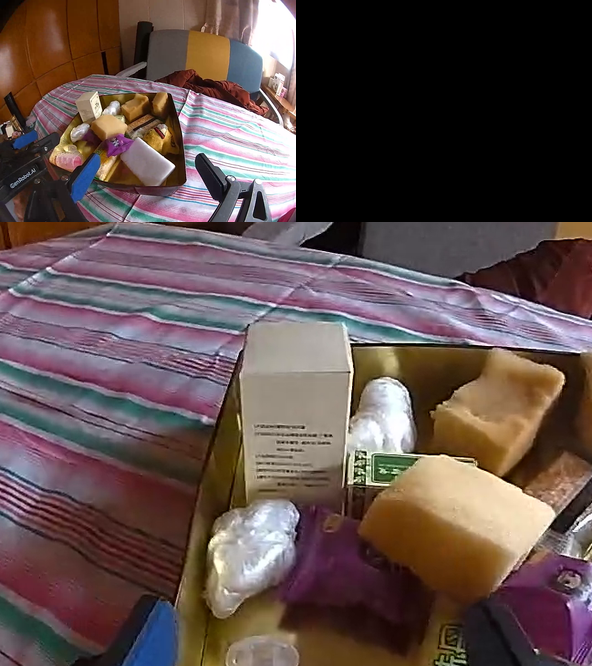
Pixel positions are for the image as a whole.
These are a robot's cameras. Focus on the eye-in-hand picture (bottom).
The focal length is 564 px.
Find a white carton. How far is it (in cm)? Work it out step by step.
Pixel: (295, 410)
Opposite edges: (239, 408), (348, 415)
Size in pixels = sqrt((348 - 239)^2 + (415 - 408)^2) = 109 px
Real size ≈ 4.9 cm
Depth = focal length * real size / size in pixels = 564 * 4.9 / 109 = 25.4 cm
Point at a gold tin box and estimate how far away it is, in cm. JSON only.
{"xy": [222, 447], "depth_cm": 28.0}
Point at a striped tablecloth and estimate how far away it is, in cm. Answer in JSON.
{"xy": [13, 400], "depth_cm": 39.9}
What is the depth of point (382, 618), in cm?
25.6
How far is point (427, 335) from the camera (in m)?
0.475
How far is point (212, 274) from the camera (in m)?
0.581
